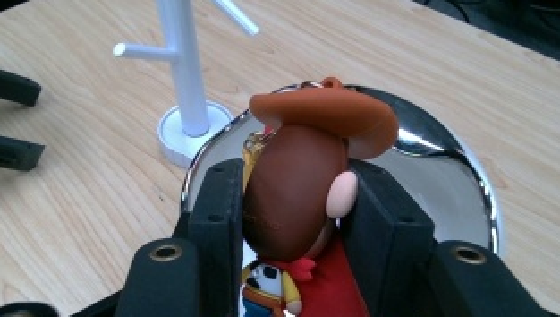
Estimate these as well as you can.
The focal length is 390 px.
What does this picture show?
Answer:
Black gripper jaws are closed around a brown toy head with an orange-brown hat, above a shiny metal plate on a wooden table, with a small cowboy figure below it and a white stand nearby.
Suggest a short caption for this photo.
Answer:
Robot gripper holding a toy figure
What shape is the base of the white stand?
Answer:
The base of the white stand is round.
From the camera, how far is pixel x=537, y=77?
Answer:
358 millimetres
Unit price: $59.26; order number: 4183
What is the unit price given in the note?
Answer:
$59.26
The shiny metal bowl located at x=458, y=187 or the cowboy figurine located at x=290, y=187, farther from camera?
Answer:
the shiny metal bowl
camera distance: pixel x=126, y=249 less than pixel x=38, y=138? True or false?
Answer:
true
